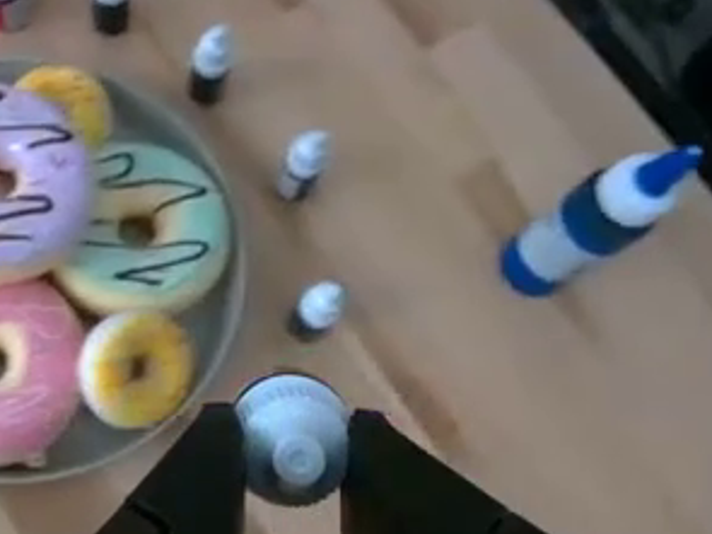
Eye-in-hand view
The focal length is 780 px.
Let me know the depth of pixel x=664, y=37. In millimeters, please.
approximately 512 millimeters
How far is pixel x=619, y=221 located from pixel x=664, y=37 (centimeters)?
approximately 22.3 centimeters
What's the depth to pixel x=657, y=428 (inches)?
approximately 15.9 inches
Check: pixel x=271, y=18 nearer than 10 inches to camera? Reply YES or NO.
NO
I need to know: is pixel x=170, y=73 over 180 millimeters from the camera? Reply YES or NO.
YES
